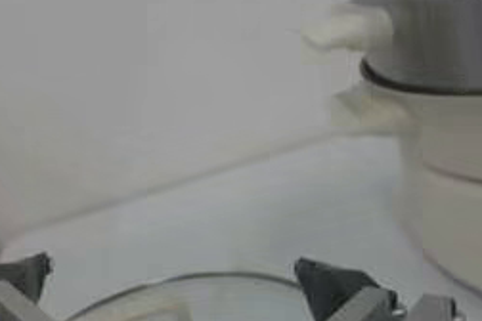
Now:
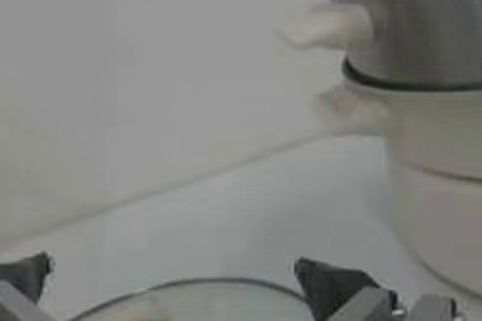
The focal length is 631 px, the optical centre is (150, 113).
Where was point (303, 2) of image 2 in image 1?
[323, 3]
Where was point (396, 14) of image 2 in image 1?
[417, 18]
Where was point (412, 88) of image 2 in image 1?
[430, 92]
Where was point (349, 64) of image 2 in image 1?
[367, 65]
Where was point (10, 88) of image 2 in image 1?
[27, 80]
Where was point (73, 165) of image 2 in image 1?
[87, 157]
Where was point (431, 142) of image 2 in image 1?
[447, 144]
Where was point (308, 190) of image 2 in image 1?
[320, 187]
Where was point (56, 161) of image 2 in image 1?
[70, 152]
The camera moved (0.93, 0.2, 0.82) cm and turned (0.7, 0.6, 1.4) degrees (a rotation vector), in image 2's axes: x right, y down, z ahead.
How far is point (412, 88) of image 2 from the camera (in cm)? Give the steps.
In image 1: (430, 92)
Lens distortion: small
Without the rotation = (430, 92) rotated by (-0.7, -0.6, -1.4) degrees = (422, 93)
Disparity in x = 422 - 412 = 10 px
Pixels from centre = 422 - 150 = 272 px
Depth = (focal length * move right - pixels from centre * move ahead) / disparity = (631 * 0.93 - 272 * 0.82) / 10 = (586.83 - 223.04) / 10 = 363.79 / 10 = 36.4 cm
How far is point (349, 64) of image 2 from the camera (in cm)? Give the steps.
In image 1: (367, 65)
Lens distortion: small
Without the rotation = (367, 65) rotated by (-0.7, -0.6, -1.4) degrees = (358, 68)
Disparity in x = 358 - 349 = 9 px, too small to triangulate
Depth ~ 43.2 cm
